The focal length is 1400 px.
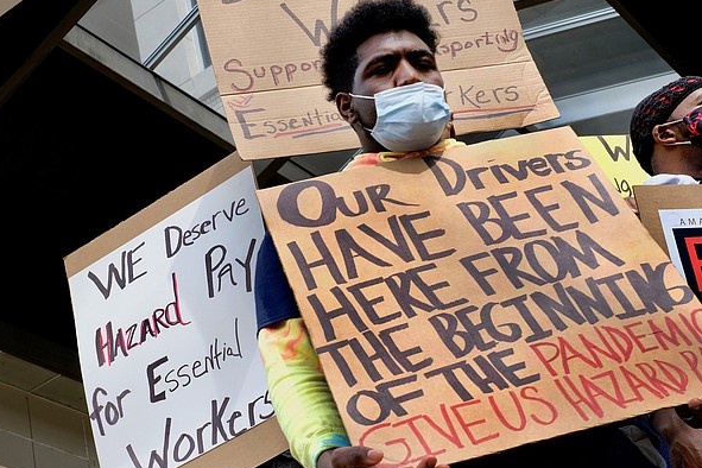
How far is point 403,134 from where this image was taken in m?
2.31

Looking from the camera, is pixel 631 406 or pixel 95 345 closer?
pixel 631 406

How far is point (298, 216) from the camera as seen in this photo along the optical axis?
86.2 inches

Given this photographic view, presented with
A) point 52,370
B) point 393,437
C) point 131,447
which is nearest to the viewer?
point 393,437

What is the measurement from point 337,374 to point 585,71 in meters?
5.75

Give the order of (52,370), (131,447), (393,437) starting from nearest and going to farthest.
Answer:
1. (393,437)
2. (131,447)
3. (52,370)

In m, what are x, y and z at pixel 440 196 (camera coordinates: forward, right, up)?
(2.24, 0.14, 0.06)

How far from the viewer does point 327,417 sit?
197cm

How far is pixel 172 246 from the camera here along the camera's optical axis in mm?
2844

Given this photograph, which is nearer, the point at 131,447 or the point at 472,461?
the point at 472,461

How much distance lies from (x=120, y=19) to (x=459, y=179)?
4194mm

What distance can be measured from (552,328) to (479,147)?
1.36 feet

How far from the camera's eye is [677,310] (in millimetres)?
2071

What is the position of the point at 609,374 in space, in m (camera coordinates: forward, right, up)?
(1.98, 0.36, -0.20)

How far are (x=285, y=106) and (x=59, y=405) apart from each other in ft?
18.0

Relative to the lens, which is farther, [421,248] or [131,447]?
[131,447]

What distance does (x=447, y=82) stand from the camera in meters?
2.82

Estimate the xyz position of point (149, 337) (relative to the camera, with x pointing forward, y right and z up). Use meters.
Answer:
(2.78, -0.40, -0.21)

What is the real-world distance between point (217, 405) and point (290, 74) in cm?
67

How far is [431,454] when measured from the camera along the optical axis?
72.4 inches

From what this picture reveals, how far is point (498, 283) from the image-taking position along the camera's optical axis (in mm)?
2102

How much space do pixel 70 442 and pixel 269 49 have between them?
18.1 feet

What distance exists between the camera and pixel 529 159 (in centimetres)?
233
